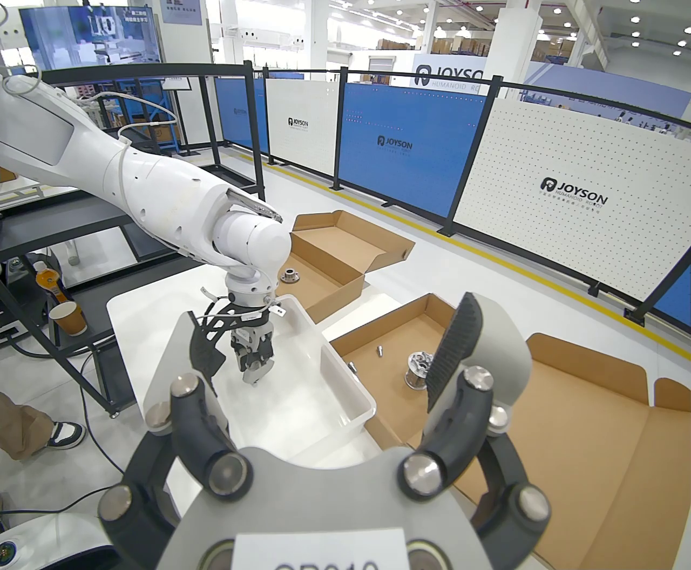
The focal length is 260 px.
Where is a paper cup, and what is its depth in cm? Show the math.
Position in the image: (70, 318)
Endpoints: (58, 305), (84, 331)
Apparent span = sqrt((84 - 58)**2 + (331 - 305)**2) = 37 px
Actual span ~ 10.7 cm
Depth = focal length * actual span / apparent span = 260 * 10.7 / 37 = 75.2 cm
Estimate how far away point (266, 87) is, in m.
2.918
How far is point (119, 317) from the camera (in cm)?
57.1
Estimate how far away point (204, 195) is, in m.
0.316
